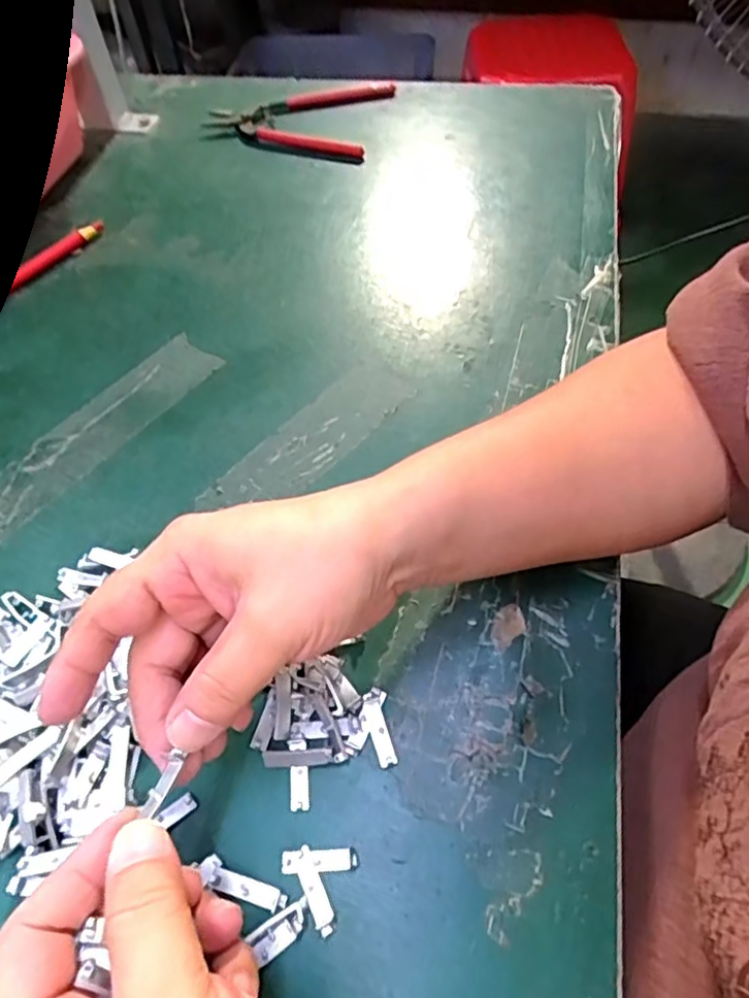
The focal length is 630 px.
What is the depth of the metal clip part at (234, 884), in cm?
23.3
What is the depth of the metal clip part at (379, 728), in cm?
26.2
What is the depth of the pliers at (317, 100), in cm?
54.4
